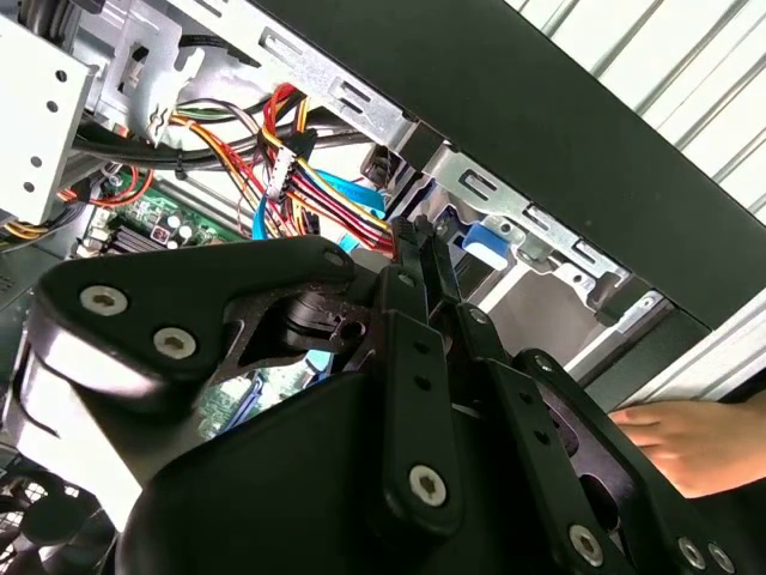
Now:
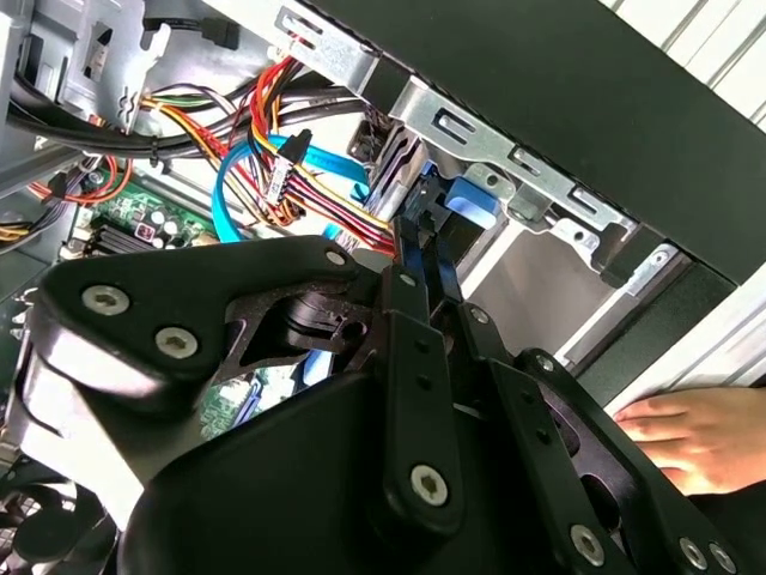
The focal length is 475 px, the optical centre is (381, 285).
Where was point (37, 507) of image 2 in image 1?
[41, 492]
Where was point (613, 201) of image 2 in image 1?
[610, 254]
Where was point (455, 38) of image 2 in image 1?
[486, 114]
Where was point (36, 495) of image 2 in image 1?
[40, 480]
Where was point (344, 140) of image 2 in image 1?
[359, 160]
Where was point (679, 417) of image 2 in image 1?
[653, 426]
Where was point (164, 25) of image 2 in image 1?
[198, 49]
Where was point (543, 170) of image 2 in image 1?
[553, 226]
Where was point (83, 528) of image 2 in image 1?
[86, 513]
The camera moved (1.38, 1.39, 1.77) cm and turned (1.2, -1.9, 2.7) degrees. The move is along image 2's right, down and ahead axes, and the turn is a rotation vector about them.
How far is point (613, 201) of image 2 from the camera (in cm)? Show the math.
In image 1: (610, 254)
Lens distortion: small
Without the rotation = (610, 254) rotated by (-1.2, 1.9, -2.7) degrees = (628, 252)
Disparity in y = 252 - 201 = 51 px
Pixels from centre = 252 - 285 = -33 px
Depth = (focal length · move down - pixels from centre · move ahead) / disparity = (475 · 1.39 - (-33) · 1.77) / 51 = (660.25 - (-58.41)) / 51 = 718.66 / 51 = 14.1 cm
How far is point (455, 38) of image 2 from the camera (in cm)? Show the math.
In image 1: (486, 114)
Lens distortion: small
Without the rotation = (486, 114) rotated by (-1.2, 1.9, -2.7) degrees = (494, 119)
Disparity in y = 119 - 38 = 81 px
Pixels from centre = 119 - 285 = -166 px
Depth = (focal length · move down - pixels from centre · move ahead) / disparity = (475 · 1.39 - (-166) · 1.77) / 81 = (660.25 - (-293.82)) / 81 = 954.07 / 81 = 11.8 cm
